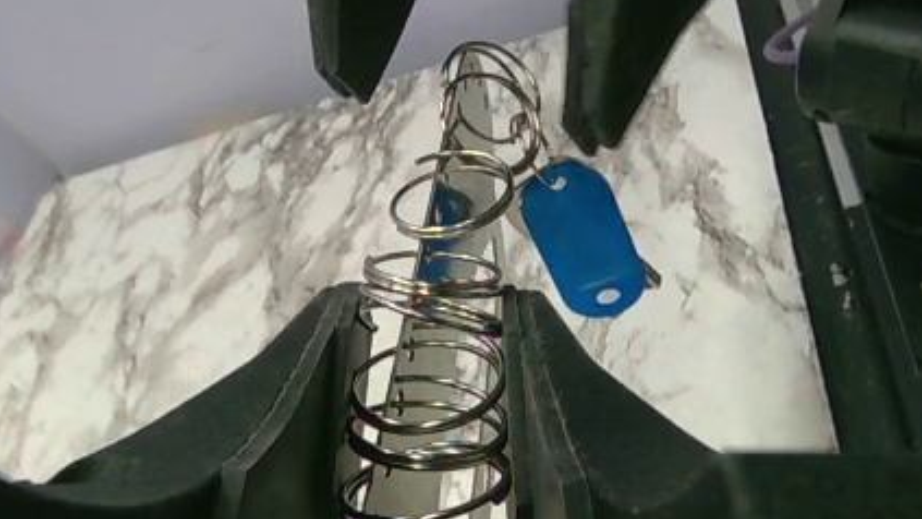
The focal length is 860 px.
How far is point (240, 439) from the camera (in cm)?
8.2
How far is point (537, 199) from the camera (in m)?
0.187
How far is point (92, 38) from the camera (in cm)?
79.4
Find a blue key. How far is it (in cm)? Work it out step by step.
Pixel: (580, 236)
Edge pixels: (544, 261), (622, 219)
Span in pixels = sqrt((622 - 544)**2 + (261 - 219)**2) = 89 px
Actual span ~ 2.0 cm
Depth = focal length * actual span / span in pixels = 860 * 2.0 / 89 = 19.3 cm
